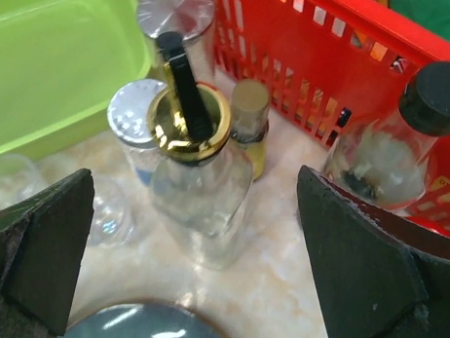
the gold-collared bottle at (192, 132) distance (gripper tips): 2 cm
